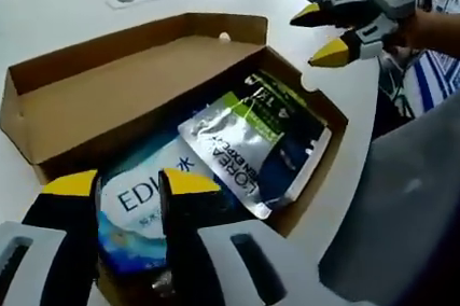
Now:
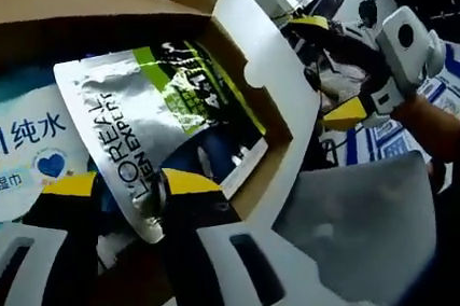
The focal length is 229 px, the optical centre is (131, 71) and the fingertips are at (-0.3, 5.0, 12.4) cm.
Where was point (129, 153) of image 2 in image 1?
[239, 167]
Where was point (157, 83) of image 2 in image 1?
[245, 115]
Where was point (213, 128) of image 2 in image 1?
[288, 133]
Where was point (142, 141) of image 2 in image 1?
[245, 157]
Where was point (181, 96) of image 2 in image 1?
[261, 119]
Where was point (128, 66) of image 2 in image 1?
[223, 111]
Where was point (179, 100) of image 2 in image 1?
[261, 122]
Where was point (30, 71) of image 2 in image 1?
[159, 135]
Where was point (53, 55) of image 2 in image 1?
[171, 119]
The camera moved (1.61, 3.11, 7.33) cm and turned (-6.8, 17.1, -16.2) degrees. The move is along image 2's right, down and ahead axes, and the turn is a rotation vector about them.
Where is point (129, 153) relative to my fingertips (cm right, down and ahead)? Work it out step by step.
In image 1: (239, 167)
Lens distortion: too large to triangulate
Depth: about 12.4 cm
Right of the camera: about -0.1 cm
Down from the camera: about 4.6 cm
From the fingertips = (right, down, depth) - fingertips = (-0.1, 4.6, 12.4) - (-0.3, 5.0, 12.4) = (0.2, -0.4, 0.0) cm
Between the fingers? yes
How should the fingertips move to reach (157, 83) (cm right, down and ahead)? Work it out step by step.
In image 1: (245, 115)
Lens distortion: too large to triangulate
Depth: about 16.4 cm
Right of the camera = (x - centre x) * depth / focal length = (157 - 131) * 16.4 / 229 = 1.9 cm
Down from the camera = (y - centre y) * depth / focal length = (83 - 71) * 16.4 / 229 = 0.9 cm
From the fingertips = (right, down, depth) - fingertips = (1.9, 0.9, 16.4) - (-0.3, 5.0, 12.4) = (2.2, -4.1, 4.0) cm
Between the fingers? no
